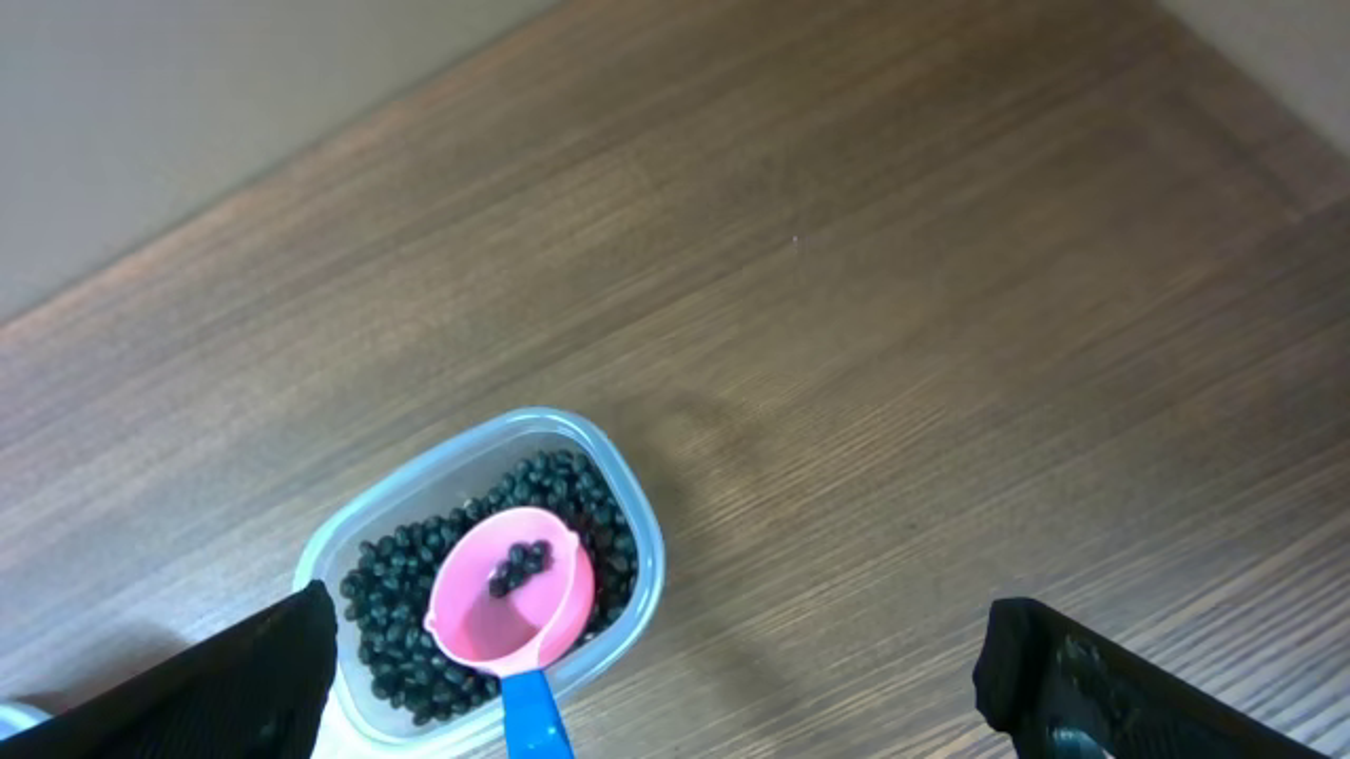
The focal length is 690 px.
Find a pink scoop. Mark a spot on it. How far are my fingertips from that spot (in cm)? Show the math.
Where the fingertips would meet: at (666, 629), depth: about 9.5 cm
Pink scoop: at (479, 631), depth: about 31.5 cm
Forward = object depth - fingertip depth = 31.5 - 9.5 = 22.0 cm
Right of the fingertips: about -8.7 cm
Down from the fingertips: about 8.2 cm
Distance = sqrt(forward^2 + right^2 + down^2) = sqrt(22.0^2 + (-8.7)^2 + 8.2^2) = 25.0 cm
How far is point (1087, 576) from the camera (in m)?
0.317
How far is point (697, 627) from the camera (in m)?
0.339
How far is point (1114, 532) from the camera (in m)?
0.321
